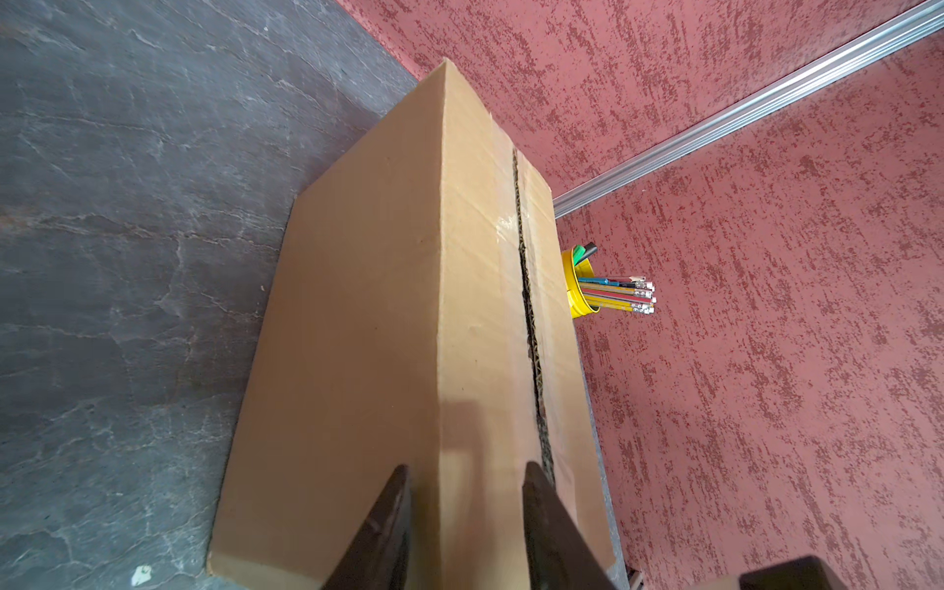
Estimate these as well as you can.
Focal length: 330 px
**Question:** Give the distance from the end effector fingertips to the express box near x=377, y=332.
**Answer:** 62 mm

